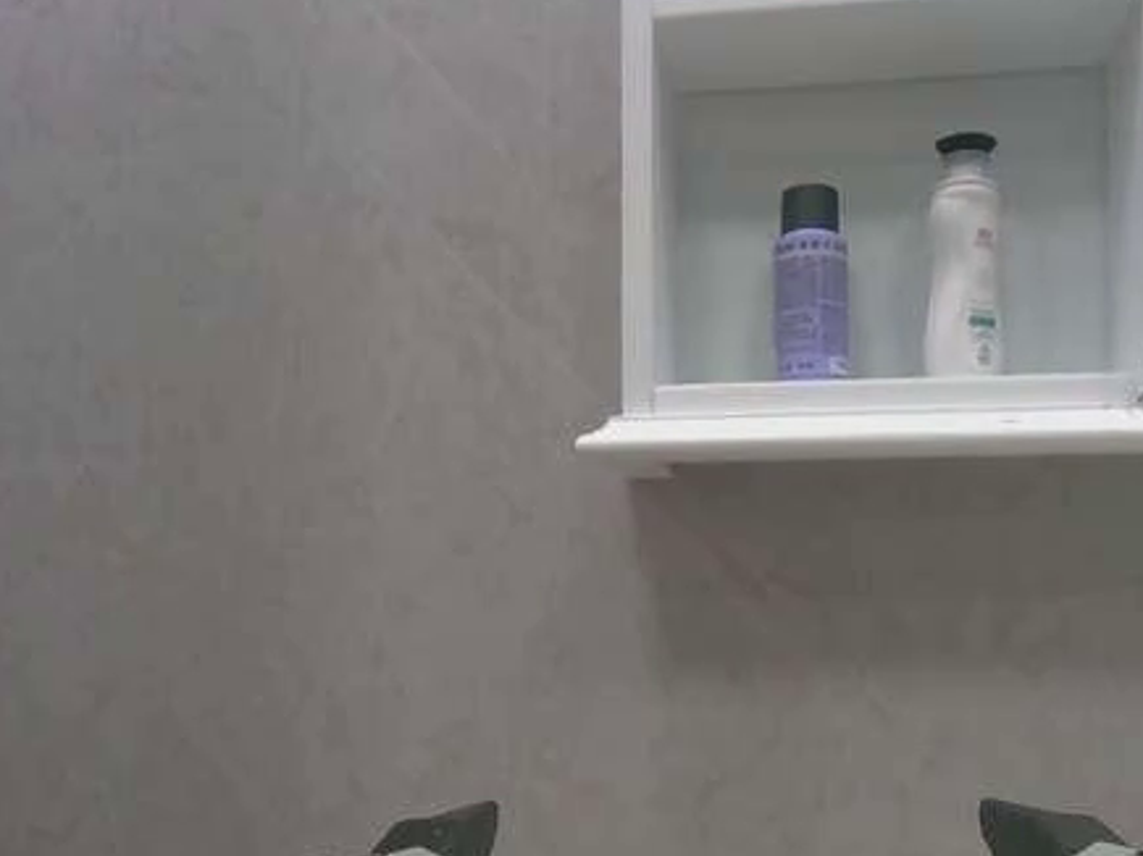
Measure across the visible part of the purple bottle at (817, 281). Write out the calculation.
True size ~ 4.1 cm
Edge pixels: (777, 283), (848, 281)
Apparent size = sqrt((848 - 777)**2 + (283 - 281)**2) = 71 px
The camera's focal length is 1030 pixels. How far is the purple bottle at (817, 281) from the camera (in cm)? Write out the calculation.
Depth = focal length * true size / apparent size = 1030 * 4.1 / 71 = 59.5 cm
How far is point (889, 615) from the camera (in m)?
0.645
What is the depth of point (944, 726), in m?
0.640
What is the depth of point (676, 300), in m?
0.646
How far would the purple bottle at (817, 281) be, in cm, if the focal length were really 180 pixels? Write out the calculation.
Depth = focal length * true size / apparent size = 180 * 4.1 / 71 = 10.4 cm
